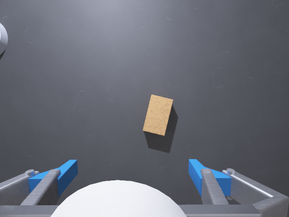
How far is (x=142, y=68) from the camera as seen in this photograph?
338 mm

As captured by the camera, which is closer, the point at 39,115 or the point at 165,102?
the point at 165,102

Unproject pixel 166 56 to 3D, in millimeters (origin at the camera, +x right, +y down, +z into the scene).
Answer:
(49, -115, 338)

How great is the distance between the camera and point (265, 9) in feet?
1.103

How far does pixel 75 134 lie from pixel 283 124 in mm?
468

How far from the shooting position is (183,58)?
0.338m

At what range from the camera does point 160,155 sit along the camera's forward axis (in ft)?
1.115

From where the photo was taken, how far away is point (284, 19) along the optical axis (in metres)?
0.336

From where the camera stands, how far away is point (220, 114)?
1.111 feet

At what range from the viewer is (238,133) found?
0.339 metres

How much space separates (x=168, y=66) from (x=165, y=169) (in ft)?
0.757

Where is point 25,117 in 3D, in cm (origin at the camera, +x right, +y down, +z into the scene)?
(-26.8, 2.1, 34.0)

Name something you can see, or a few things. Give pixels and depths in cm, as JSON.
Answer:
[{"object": "box", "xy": [157, 115], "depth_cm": 30.8}]

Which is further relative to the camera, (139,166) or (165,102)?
(139,166)

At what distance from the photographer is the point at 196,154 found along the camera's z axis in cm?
34.0

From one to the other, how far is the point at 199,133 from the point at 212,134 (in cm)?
2.7

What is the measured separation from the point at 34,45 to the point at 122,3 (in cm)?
21.7

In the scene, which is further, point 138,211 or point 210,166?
point 210,166
